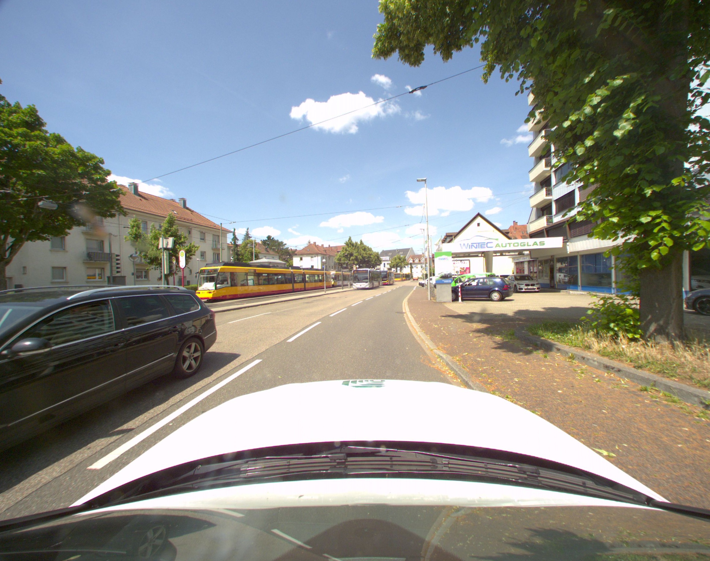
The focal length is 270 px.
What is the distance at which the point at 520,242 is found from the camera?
69.7 feet

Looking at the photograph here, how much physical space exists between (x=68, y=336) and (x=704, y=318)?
48.0ft

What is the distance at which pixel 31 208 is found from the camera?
48.9 feet

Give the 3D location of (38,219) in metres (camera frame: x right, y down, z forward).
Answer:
(-17.73, -3.25, 14.64)

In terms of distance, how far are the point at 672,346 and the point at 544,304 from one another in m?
10.2

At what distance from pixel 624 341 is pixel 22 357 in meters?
7.60

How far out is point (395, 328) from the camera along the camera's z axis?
8489 mm

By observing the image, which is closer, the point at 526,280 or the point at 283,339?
the point at 283,339

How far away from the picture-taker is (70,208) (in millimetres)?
16237

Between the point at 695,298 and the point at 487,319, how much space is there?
6.77 meters

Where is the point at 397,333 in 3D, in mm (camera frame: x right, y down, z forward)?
(1078, 1533, 7598)

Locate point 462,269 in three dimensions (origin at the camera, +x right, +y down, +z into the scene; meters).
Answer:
(19.25, -1.78, 49.74)

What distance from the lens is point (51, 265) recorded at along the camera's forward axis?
24216 mm

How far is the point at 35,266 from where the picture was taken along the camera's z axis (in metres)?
23.2

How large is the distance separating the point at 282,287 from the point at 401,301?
1709 cm

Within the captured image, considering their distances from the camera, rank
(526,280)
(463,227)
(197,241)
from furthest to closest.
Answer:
(463,227)
(197,241)
(526,280)

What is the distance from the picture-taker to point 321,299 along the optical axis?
21.3m

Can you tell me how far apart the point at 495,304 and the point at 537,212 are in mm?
19896

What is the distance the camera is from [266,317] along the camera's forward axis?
443 inches

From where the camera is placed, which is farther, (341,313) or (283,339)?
(341,313)

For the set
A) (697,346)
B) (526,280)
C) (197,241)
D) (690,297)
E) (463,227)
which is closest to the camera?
(697,346)

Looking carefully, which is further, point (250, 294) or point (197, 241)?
point (197, 241)

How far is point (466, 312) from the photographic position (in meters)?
11.3
